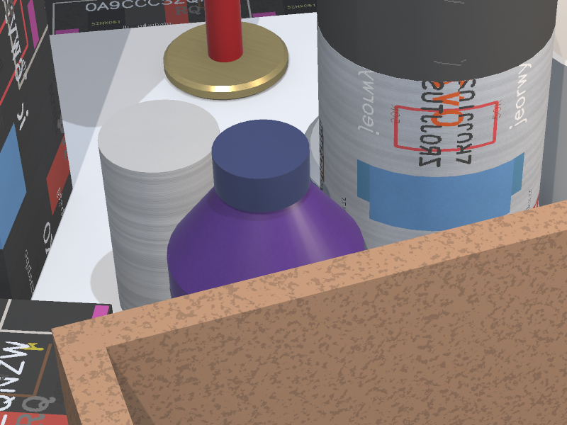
How far off is the point at 142,254 from whoever took this picture?
Close to 22.4 in.
Find the depth of the point at 90,309.
About 21.7 in from the camera.
Looking at this photo, what's the depth of the cylinder at pixel 152,188?
I'd say 21.6 in.
Tell me the distance from the camera to the point at 91,6.
About 95.9 in from the camera.
Work out how far the cylinder at pixel 152,188 is from the point at 45,307.
2.3 in
Please tell me the depth of the point at 183,294 as seen from the camera.
Roughly 18.8 in.
Quick one: depth of the point at 45,307?
Somewhere near 21.8 in.
For this image, determine the depth of the point at 560,41.
Depth: 23.6 in.
